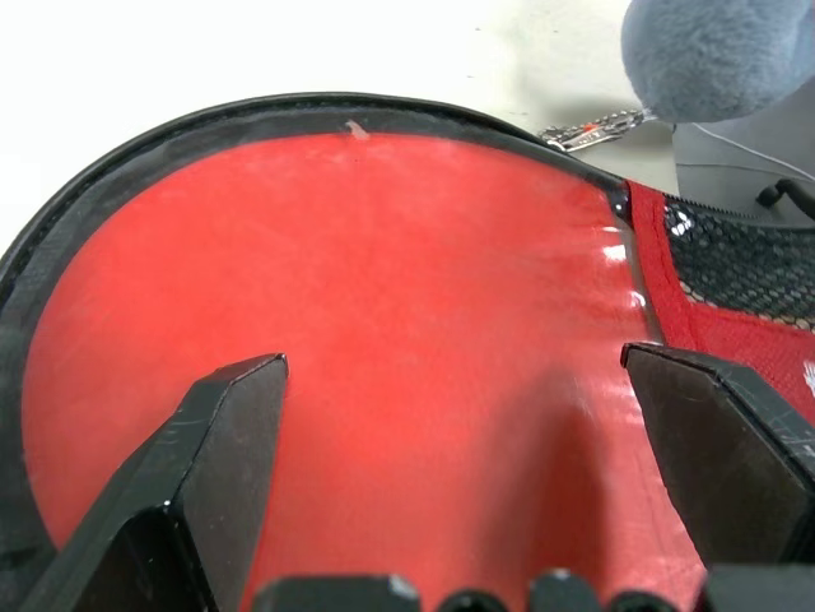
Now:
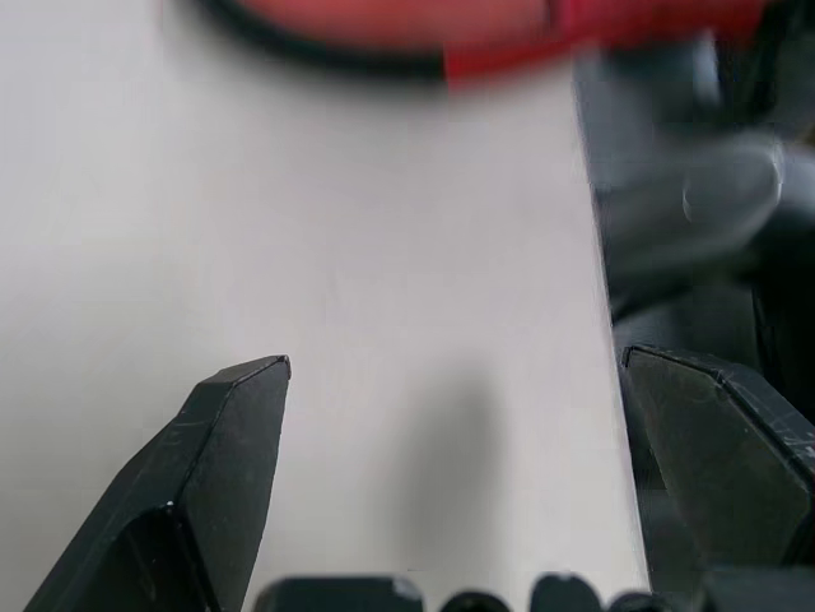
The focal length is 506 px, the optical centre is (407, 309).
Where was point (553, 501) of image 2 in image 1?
out of view
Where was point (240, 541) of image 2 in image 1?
on the gripper
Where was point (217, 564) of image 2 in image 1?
on the gripper
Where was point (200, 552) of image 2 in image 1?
on the gripper
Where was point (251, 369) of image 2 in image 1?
on the gripper
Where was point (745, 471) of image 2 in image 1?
on the gripper
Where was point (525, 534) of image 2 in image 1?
out of view
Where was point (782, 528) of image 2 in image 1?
on the gripper
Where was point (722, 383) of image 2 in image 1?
on the gripper
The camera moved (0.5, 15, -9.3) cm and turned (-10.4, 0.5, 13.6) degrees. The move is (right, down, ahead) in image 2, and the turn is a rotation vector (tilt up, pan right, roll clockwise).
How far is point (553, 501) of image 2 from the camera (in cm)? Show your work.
Match in image 1: out of view, so can't triangulate
Depth by eye ~ 13.1 cm
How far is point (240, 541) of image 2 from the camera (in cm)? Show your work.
Match in image 1: it moves with the camera, so can't triangulate
Depth by eye ~ 7.3 cm
